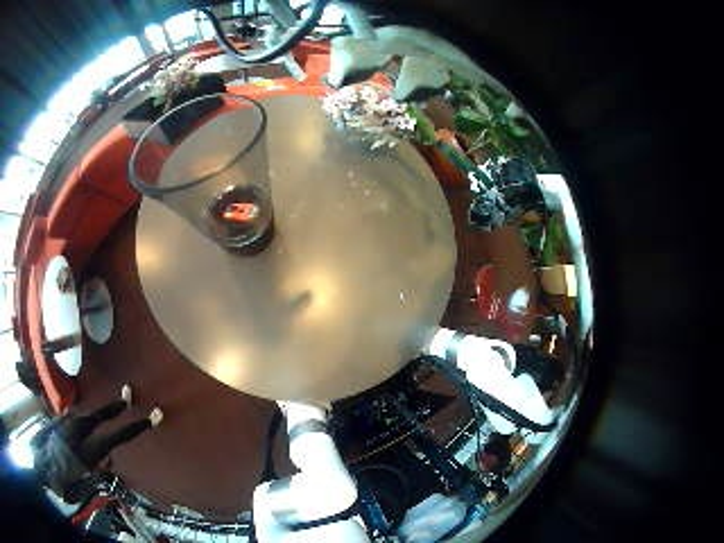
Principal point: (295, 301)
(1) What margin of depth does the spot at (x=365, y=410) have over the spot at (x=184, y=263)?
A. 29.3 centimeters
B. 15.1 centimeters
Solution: B
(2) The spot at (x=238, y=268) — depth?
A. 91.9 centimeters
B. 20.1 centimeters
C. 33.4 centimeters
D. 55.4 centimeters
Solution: C
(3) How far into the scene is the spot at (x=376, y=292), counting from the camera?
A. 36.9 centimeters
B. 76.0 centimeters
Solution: A
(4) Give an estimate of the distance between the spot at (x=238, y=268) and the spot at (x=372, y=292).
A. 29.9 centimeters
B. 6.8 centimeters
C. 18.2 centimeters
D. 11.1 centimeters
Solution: A
